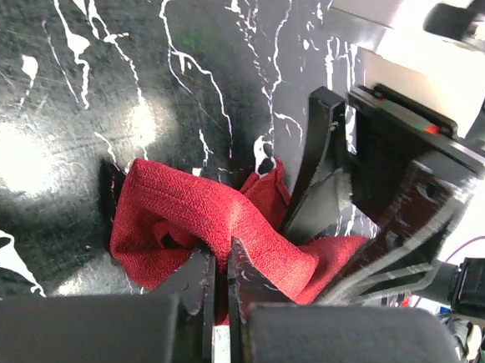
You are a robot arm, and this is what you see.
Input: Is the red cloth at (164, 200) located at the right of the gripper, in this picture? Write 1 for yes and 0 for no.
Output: 0
